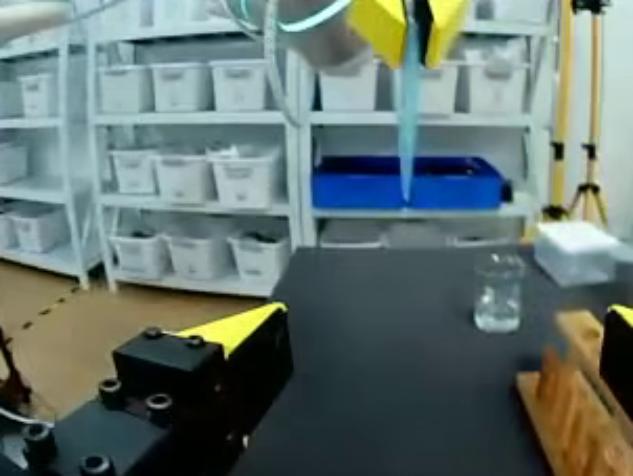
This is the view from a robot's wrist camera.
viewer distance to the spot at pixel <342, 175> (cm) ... 192
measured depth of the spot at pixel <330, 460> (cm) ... 35
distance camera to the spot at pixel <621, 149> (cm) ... 214
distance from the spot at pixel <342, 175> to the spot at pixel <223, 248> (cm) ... 79
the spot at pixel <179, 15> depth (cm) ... 192
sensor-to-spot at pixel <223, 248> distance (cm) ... 230
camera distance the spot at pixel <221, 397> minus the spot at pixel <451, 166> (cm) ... -212
